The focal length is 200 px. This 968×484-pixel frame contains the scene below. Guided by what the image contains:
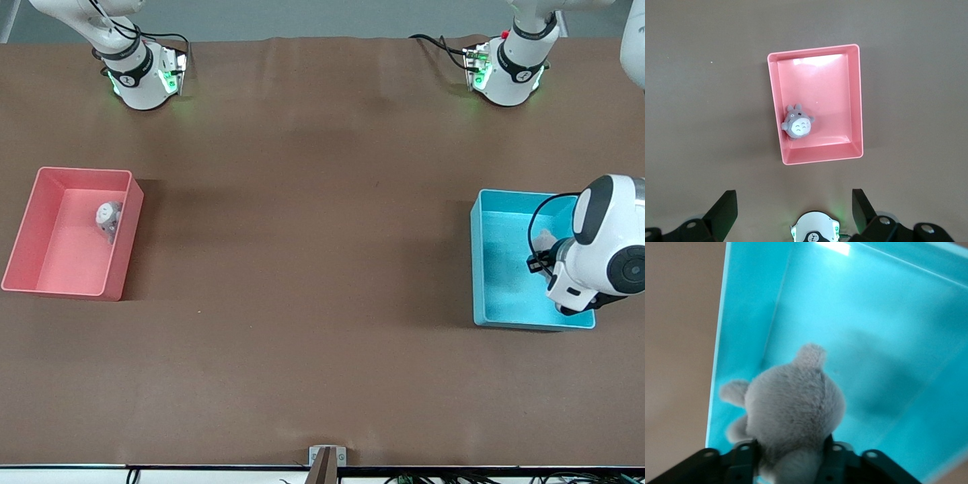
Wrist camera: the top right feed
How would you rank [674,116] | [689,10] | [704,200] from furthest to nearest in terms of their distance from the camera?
[704,200], [674,116], [689,10]

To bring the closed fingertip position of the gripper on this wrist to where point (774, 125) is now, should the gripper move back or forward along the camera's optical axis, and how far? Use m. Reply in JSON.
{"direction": "forward", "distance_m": 0.492}

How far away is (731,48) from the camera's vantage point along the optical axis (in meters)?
0.590

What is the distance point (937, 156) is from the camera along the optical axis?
68.9 cm

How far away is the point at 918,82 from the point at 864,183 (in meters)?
0.394

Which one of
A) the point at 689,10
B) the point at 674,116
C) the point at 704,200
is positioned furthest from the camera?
the point at 704,200

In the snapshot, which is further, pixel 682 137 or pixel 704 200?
pixel 704 200

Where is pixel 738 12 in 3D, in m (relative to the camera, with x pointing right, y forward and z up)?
(-0.203, 0.565, 0.320)

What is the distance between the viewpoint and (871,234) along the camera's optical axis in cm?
9.2

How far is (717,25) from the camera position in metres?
0.573

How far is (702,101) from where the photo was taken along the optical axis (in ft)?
2.076

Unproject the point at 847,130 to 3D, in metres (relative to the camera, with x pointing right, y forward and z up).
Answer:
(0.134, 0.662, -0.029)

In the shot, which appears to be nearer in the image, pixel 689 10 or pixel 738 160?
pixel 689 10

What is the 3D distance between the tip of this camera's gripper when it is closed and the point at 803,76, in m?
0.495

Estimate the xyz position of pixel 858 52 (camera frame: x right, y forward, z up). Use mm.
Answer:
(133, 507, 180)

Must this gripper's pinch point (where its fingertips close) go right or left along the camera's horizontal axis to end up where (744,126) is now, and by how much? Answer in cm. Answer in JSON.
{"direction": "left", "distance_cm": 20.1}

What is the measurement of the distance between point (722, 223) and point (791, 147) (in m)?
0.552

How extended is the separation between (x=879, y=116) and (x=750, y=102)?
0.426m

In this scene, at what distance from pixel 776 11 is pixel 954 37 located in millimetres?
540

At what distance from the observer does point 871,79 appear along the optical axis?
618 mm

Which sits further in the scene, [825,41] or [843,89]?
[843,89]

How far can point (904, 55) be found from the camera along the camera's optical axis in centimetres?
59.9

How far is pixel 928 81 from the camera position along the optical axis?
620 mm

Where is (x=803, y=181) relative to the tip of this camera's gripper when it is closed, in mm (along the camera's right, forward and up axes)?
(-5, 547, -157)

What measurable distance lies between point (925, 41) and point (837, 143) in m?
0.415

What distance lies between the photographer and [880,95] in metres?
0.631

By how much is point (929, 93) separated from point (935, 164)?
264 millimetres
